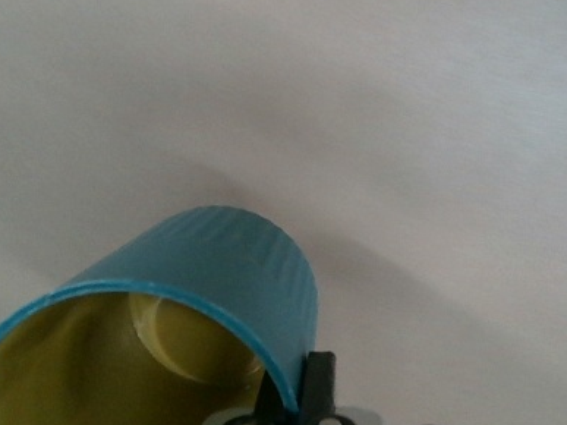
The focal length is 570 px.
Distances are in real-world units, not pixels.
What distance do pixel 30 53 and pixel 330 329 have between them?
19.9cm

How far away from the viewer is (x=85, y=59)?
10.91 inches

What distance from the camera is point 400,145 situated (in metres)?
0.262

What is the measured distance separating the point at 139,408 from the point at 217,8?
0.173 meters

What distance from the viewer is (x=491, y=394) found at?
0.281m

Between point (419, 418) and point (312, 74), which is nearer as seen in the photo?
point (312, 74)

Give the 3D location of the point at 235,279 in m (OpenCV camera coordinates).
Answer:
(-0.012, 0.017, 0.146)

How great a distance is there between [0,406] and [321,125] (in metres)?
0.170

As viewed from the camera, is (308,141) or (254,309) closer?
(254,309)

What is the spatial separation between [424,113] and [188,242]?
0.467ft

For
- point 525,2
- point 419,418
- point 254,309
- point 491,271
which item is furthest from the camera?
point 419,418

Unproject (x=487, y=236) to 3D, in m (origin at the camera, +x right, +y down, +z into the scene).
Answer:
(0.097, 0.012, 0.264)

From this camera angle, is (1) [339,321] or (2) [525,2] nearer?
(2) [525,2]

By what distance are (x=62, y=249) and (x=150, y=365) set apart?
0.114 m

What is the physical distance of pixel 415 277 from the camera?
10.80 inches

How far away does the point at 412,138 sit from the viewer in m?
0.260

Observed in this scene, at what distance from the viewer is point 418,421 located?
0.290 metres

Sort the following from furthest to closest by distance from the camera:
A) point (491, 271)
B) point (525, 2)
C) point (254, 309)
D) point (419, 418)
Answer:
1. point (419, 418)
2. point (491, 271)
3. point (525, 2)
4. point (254, 309)

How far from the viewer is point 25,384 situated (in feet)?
0.525

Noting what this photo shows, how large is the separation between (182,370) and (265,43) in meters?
0.146

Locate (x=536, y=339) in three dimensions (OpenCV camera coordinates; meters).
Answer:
(0.124, 0.062, 0.271)

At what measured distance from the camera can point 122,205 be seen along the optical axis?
0.952 feet

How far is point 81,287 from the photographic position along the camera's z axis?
129mm
